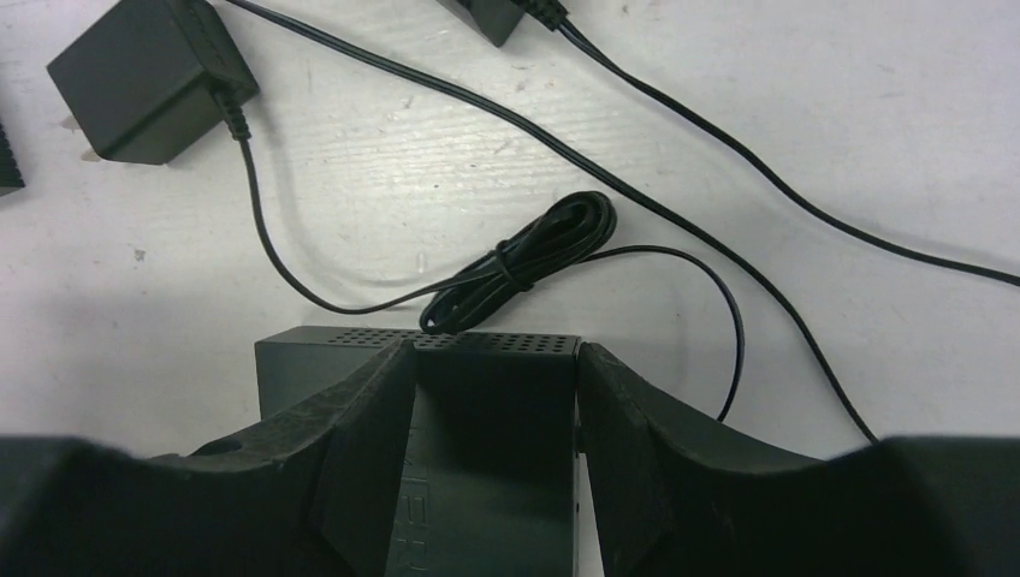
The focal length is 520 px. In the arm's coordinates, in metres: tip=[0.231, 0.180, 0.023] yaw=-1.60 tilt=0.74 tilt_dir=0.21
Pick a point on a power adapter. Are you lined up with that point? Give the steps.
Power adapter: at (143, 72)
Where the gripper would land if it went straight down: (495, 351)
Error right in the image ~ -0.108 m
Error up in the image ~ 0.081 m
Image right, in the arm's axes = (cos(yaw), sin(yaw)) = (cos(-1.60), sin(-1.60)) = (-0.029, -1.000)
Image up, in the arm's axes = (-sin(yaw), cos(yaw)) = (1.000, -0.029)
Move = error right * image right + error up * image up = -0.108 * (-0.029, -1.000) + 0.081 * (1.000, -0.029) = (0.084, 0.106) m
Target = tip + move = (0.231, 0.180) + (0.084, 0.106) = (0.315, 0.286) m
Length of the move = sqrt(0.084**2 + 0.106**2) = 0.135 m
Lined up (within 0.02 m)? 0.135 >= 0.02, so no
